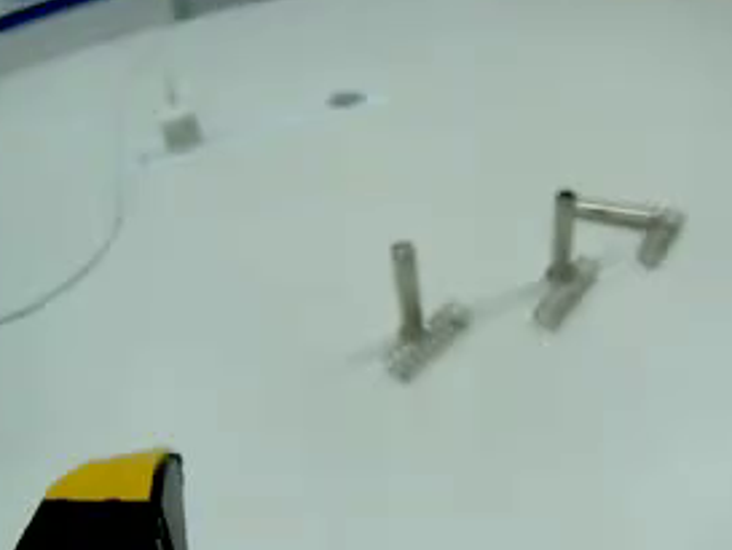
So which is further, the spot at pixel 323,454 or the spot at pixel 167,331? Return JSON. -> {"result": "spot at pixel 167,331"}
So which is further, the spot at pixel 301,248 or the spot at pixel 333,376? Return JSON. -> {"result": "spot at pixel 301,248"}
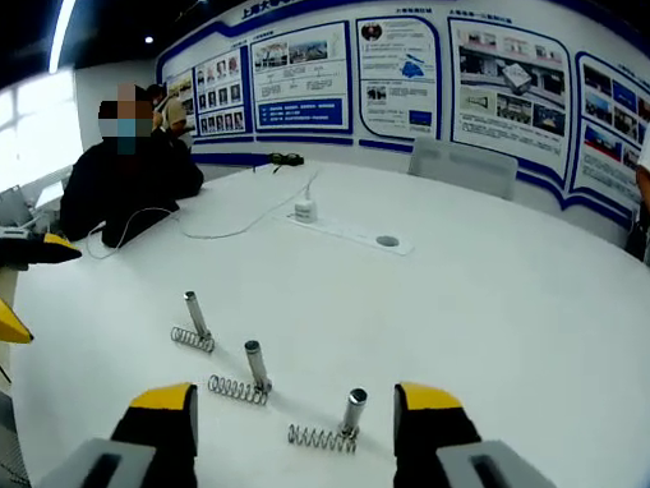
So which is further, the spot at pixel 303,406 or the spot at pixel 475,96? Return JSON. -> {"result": "spot at pixel 475,96"}
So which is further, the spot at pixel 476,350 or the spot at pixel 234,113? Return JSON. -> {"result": "spot at pixel 234,113"}
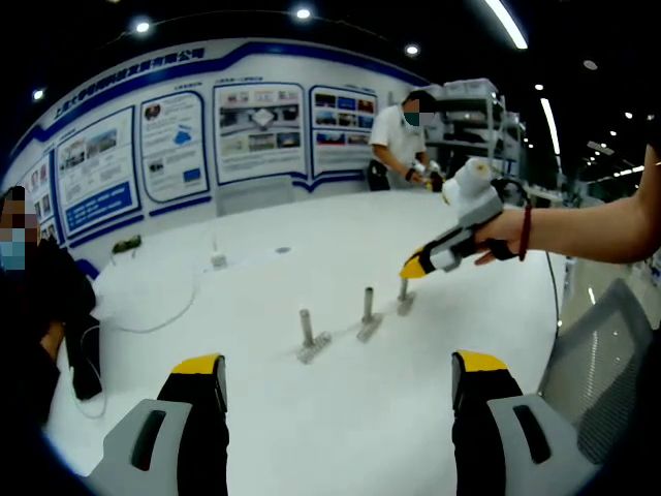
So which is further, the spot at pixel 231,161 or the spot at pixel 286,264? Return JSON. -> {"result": "spot at pixel 231,161"}
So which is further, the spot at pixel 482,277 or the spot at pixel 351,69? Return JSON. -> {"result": "spot at pixel 351,69"}
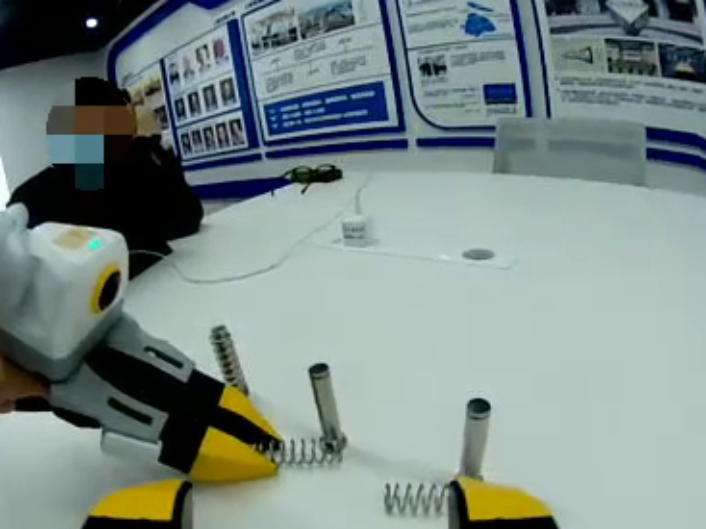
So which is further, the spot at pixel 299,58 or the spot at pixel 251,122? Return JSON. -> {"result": "spot at pixel 251,122"}
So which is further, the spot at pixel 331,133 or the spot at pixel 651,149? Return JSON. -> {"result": "spot at pixel 331,133"}
